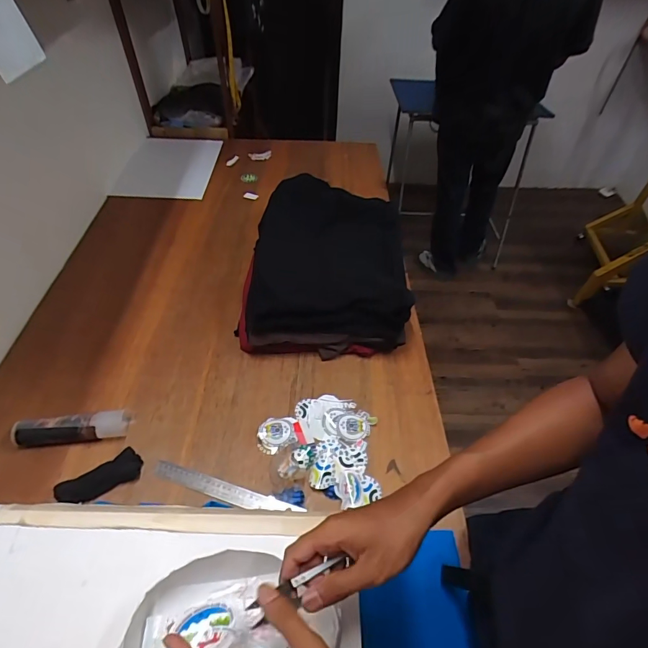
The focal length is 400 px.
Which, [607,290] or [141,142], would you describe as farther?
[607,290]

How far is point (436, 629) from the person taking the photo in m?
0.59

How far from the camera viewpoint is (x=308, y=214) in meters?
1.16

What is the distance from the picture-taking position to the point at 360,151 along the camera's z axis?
4.719ft

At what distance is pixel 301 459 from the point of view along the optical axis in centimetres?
70.5

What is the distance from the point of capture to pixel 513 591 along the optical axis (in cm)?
39.8

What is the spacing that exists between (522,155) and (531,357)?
1.19 m

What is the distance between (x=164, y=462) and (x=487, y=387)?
149.2 centimetres

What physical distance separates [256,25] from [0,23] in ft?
5.31

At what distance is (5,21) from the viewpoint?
428 mm

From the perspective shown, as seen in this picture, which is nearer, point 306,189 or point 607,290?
point 306,189

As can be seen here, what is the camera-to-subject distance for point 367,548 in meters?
0.35

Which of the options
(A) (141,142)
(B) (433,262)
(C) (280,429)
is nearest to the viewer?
(C) (280,429)

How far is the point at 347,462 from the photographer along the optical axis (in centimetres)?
71.8

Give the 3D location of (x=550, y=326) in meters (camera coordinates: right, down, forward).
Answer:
(1.170, 0.011, 2.087)

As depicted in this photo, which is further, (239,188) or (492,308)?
(492,308)

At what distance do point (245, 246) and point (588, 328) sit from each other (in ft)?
6.09

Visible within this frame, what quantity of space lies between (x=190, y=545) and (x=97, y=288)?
0.72 metres

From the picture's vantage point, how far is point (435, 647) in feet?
1.89

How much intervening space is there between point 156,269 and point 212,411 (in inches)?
18.30

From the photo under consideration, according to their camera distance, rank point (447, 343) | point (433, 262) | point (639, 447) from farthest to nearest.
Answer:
point (433, 262), point (447, 343), point (639, 447)

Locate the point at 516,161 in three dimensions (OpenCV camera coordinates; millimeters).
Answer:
(1111, -940, 2327)

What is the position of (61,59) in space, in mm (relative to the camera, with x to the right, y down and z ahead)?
(-778, -782, 1194)
